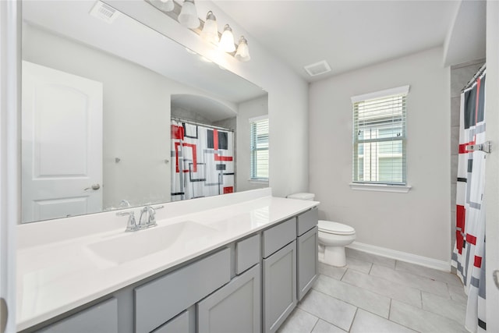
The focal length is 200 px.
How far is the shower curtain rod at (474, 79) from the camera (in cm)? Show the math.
Opposite edges: (486, 64), (462, 92)
Physical size ~ 31.0 cm
Size in the image = sqrt((486 - 462)**2 + (92 - 64)**2) = 37 px
Distance = focal length * physical size / size in the image = 200 * 31.0 / 37 = 167.6 cm
